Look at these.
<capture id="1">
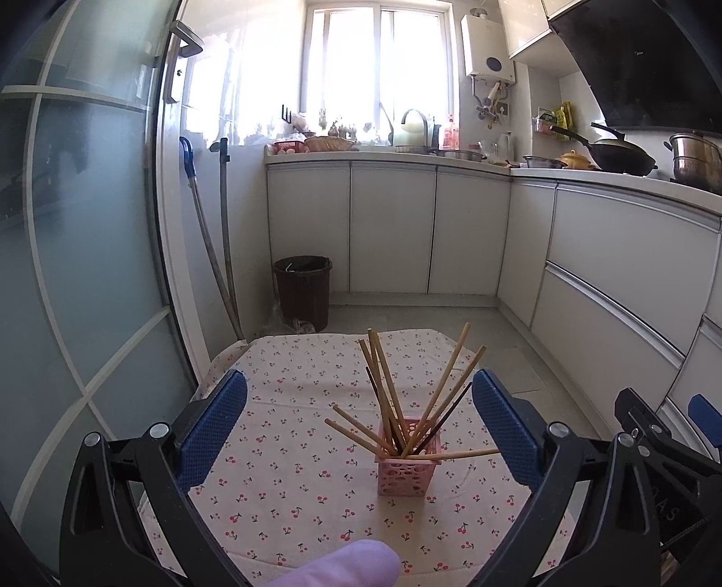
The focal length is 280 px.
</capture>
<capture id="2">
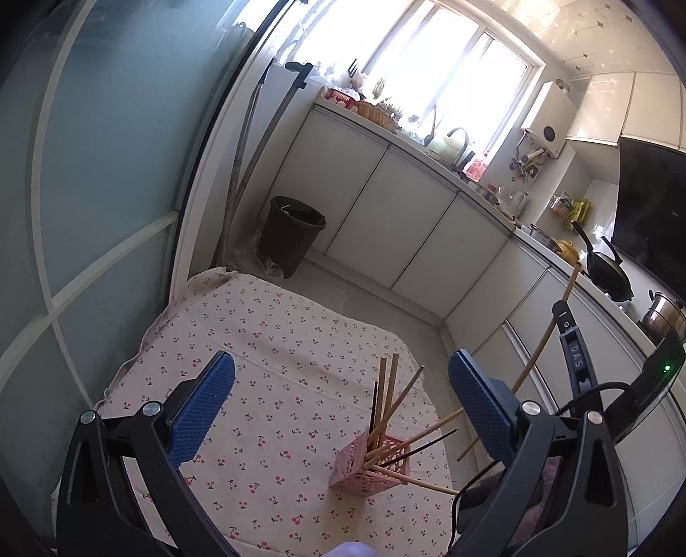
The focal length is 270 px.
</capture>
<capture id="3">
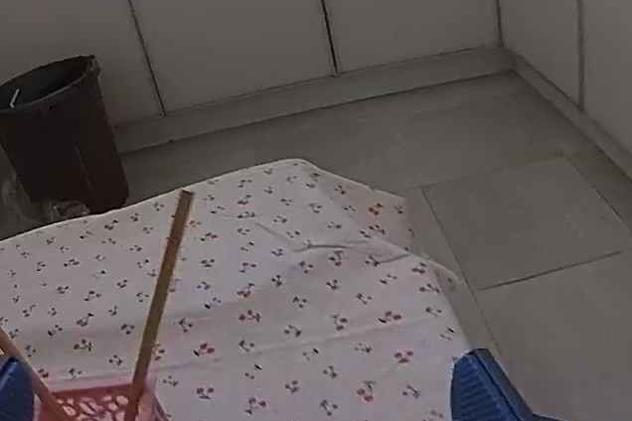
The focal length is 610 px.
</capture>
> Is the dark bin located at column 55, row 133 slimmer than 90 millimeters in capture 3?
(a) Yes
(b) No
b
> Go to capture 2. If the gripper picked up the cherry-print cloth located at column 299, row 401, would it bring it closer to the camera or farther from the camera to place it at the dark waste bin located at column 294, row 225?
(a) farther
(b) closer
a
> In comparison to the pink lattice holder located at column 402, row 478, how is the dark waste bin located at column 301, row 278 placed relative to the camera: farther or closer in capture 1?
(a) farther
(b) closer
a
